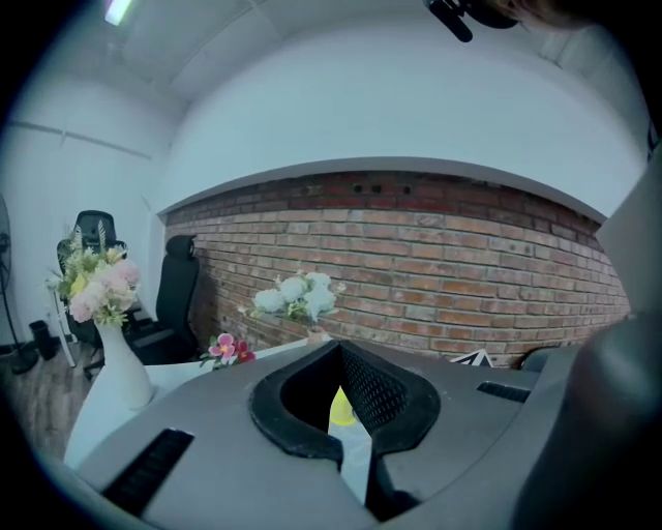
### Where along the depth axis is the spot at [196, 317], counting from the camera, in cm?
104.5 cm

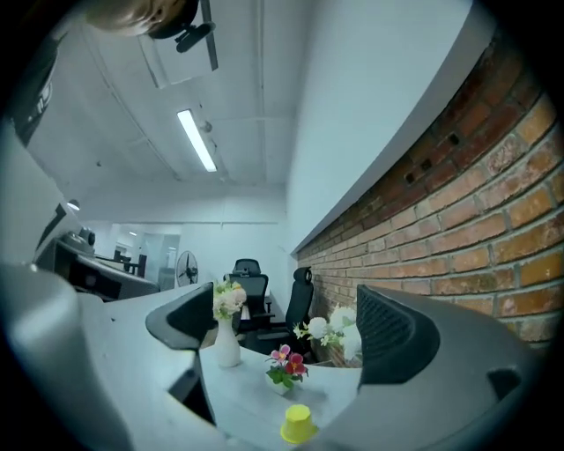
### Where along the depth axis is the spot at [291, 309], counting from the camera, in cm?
123.9 cm

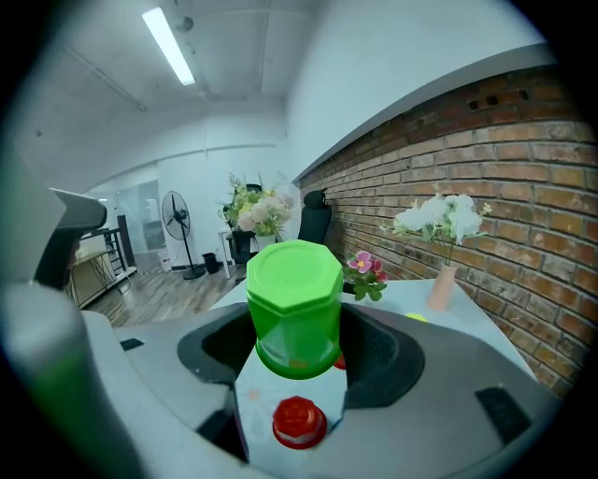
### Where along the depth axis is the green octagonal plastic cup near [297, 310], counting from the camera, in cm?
5.7 cm

